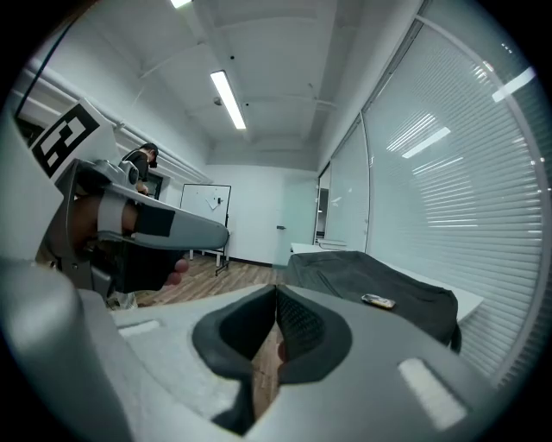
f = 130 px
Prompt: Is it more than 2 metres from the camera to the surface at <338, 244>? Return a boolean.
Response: False

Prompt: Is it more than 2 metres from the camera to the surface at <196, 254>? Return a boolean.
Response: True

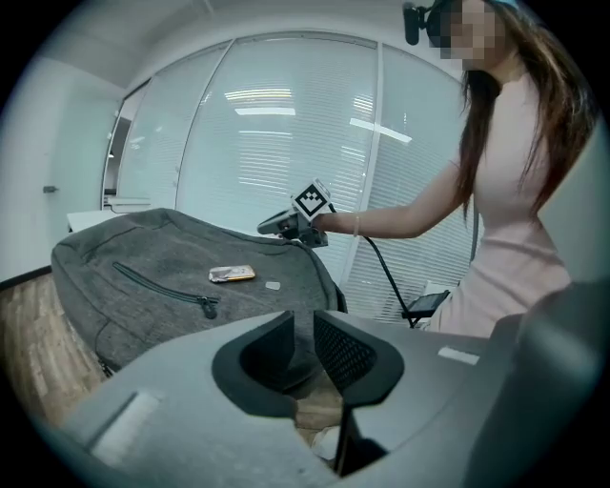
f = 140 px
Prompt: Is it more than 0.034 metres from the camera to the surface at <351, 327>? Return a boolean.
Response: True

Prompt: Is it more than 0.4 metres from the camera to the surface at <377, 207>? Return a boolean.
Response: True

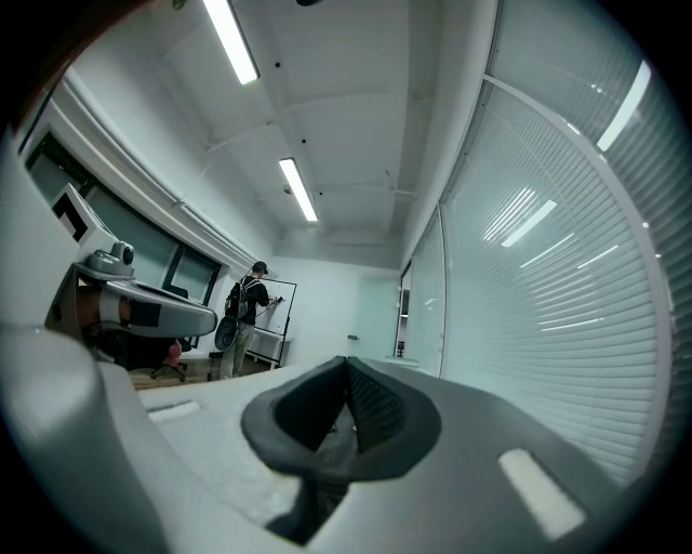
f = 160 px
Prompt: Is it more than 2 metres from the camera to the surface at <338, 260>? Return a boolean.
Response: True

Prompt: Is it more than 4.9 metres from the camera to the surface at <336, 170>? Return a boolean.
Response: False

